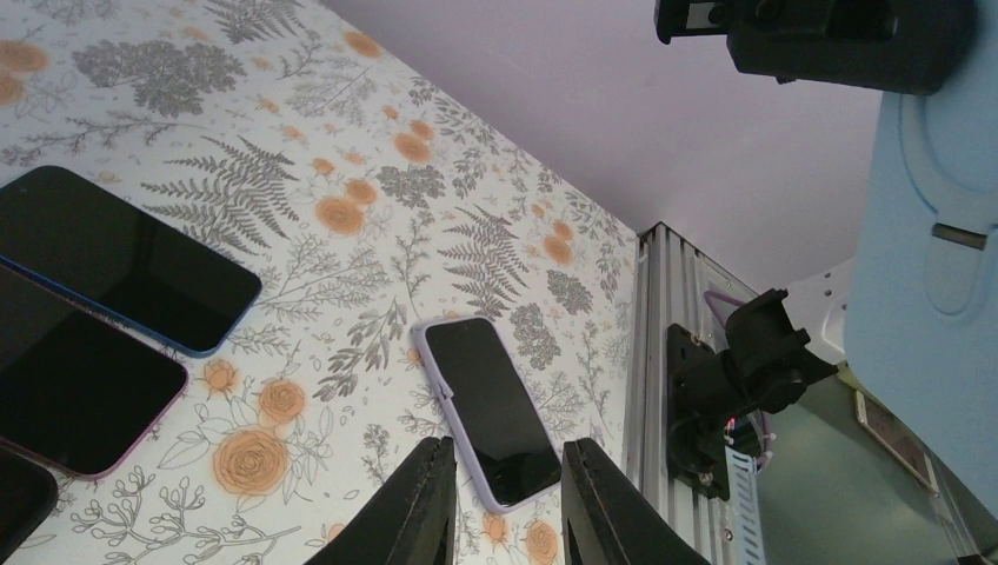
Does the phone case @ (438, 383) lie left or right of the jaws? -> left
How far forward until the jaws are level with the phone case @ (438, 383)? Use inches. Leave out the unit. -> 9.4
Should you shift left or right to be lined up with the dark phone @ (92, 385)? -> left
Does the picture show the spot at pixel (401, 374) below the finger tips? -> no
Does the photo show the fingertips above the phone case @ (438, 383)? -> no
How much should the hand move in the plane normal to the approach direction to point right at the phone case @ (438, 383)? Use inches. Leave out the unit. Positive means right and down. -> -2.0, 6.2
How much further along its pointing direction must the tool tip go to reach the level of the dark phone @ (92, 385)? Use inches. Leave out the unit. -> 5.5
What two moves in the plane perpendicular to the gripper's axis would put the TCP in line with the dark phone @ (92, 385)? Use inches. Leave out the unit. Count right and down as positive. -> -8.5, 3.5
